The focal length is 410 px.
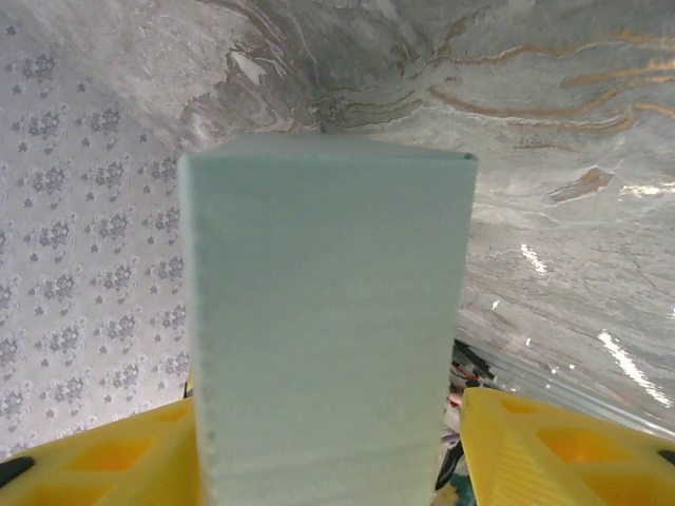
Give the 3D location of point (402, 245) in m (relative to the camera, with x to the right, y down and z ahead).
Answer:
(0.010, -0.001, 0.067)

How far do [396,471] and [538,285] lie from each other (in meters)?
0.135

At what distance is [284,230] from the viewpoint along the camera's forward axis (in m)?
0.062

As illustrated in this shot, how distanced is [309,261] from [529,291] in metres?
0.168

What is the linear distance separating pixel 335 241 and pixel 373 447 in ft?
0.139

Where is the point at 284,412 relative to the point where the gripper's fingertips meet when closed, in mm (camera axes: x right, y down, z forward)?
(-11, -7, -21)

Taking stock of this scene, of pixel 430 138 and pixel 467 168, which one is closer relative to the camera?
pixel 467 168

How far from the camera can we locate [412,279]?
0.070 metres

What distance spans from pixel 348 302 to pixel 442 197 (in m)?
0.023

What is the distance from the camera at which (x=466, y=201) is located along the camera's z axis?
67mm

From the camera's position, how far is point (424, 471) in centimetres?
8.3

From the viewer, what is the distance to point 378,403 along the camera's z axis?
76 millimetres

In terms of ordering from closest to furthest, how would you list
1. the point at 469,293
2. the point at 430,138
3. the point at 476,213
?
the point at 430,138 < the point at 476,213 < the point at 469,293

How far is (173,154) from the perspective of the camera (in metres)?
0.691

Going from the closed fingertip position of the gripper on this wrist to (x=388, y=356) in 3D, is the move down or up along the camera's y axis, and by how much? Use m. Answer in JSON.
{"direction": "up", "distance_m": 0.017}

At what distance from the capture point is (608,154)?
0.097 m

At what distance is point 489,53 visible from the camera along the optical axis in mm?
94

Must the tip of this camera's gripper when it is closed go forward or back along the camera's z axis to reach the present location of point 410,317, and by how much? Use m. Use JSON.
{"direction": "back", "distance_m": 0.021}

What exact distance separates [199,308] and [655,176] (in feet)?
0.336

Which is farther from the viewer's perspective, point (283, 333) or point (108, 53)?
point (108, 53)

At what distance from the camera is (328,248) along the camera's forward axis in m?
0.065

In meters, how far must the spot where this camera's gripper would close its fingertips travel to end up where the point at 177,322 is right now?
0.699

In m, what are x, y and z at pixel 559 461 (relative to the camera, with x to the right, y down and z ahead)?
(0.033, 0.031, 0.061)

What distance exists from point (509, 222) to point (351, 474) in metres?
0.112

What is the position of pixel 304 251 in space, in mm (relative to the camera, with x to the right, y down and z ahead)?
(-5, 0, 64)

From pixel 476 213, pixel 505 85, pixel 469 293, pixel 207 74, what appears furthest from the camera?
pixel 469 293

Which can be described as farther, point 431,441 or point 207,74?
point 207,74
